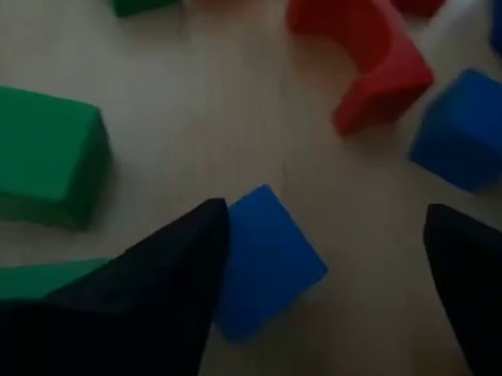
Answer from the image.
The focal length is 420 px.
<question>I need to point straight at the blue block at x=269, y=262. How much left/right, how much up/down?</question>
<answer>left by 0.014 m and down by 0.009 m</answer>
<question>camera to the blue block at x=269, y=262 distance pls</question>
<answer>0.107 m</answer>
